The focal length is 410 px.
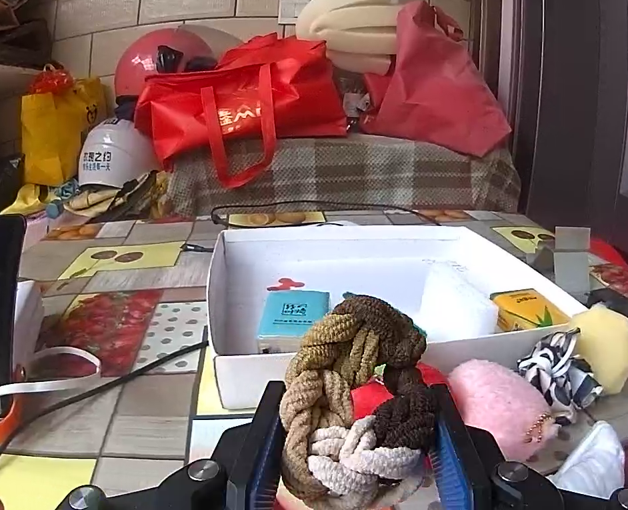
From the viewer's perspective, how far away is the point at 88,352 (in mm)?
293

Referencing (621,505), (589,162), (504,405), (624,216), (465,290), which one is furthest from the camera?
(589,162)

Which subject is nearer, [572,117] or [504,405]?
[504,405]

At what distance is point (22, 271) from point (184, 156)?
388mm

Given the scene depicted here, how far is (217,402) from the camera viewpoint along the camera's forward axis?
24.4cm

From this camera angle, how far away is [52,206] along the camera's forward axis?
725mm

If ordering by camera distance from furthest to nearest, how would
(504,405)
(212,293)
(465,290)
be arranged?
(212,293)
(465,290)
(504,405)

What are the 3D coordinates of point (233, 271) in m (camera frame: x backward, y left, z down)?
(-0.440, 0.088, 0.016)

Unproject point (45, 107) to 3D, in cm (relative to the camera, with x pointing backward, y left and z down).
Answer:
(-70.4, 58.0, -32.9)

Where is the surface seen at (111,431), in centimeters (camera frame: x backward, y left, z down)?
(-21.1, 12.6, 10.2)

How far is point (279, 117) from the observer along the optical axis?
2.354 ft

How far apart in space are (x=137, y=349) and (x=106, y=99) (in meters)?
0.869

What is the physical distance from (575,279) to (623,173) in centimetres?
51.2

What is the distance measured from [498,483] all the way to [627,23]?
1019mm

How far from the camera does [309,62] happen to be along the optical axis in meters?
0.724

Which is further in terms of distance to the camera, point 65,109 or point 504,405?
point 65,109

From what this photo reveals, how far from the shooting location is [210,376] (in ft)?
0.890

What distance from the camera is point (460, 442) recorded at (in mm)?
80

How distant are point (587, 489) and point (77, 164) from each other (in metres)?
1.011

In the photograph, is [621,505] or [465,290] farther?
[465,290]

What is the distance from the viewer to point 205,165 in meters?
0.757

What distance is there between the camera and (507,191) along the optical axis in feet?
2.628

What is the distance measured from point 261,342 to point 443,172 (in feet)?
2.045
